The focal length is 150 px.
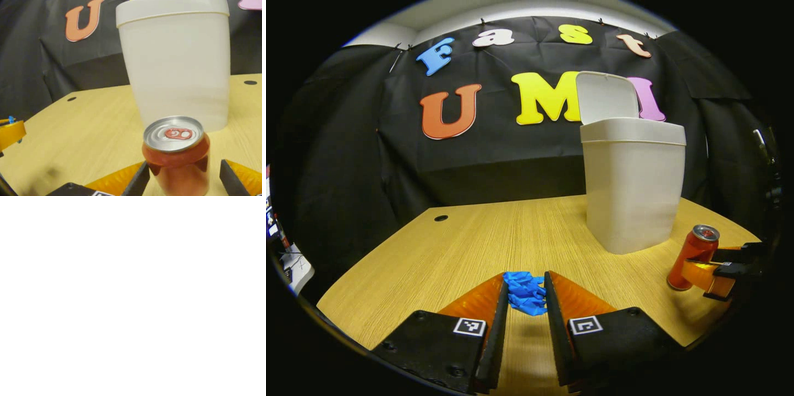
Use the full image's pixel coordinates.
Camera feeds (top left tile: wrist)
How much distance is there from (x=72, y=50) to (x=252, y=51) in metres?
1.01

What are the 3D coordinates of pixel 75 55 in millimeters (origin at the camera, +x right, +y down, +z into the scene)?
(-374, -286, 846)

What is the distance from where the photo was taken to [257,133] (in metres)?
0.18

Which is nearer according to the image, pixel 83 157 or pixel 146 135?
pixel 146 135

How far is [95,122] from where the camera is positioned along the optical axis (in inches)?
17.07

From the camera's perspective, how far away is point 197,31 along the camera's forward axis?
19.2cm

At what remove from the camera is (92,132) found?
38.2 cm

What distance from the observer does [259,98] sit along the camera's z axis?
0.971 ft

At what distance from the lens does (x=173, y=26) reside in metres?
0.20

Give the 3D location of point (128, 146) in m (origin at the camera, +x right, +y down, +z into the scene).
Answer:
(-0.010, 0.109, 0.284)

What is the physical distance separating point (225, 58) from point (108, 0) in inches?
31.93

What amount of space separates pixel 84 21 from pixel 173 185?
3.185 feet

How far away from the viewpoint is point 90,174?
228 mm

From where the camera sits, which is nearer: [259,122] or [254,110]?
[259,122]

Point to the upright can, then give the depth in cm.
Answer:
[176,160], 10.3 cm

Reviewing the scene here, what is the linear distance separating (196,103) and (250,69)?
1.729ft

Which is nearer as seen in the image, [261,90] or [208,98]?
[208,98]

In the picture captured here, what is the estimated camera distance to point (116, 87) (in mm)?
811
